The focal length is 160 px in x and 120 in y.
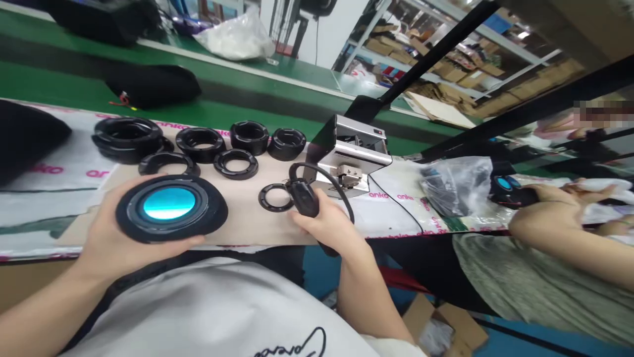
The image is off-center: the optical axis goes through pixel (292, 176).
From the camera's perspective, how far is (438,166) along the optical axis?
47.7 cm

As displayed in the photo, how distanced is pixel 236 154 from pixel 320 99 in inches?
19.20

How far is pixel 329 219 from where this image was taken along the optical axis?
0.732 feet

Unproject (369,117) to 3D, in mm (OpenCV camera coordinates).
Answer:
(228, -232, 461)

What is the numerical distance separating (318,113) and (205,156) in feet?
1.398

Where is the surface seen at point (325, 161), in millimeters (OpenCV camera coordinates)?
(63, -40, 308)

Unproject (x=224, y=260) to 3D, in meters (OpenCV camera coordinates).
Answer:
(-0.174, 0.282, 0.389)

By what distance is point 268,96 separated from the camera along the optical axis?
530 mm

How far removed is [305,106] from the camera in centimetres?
55.2

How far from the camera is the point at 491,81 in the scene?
69.22 inches

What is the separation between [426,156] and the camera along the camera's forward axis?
1.722ft

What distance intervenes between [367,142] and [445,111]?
1049 mm

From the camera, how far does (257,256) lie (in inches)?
15.80

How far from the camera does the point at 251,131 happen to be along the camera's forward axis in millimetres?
355

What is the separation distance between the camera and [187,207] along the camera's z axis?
14.9 centimetres
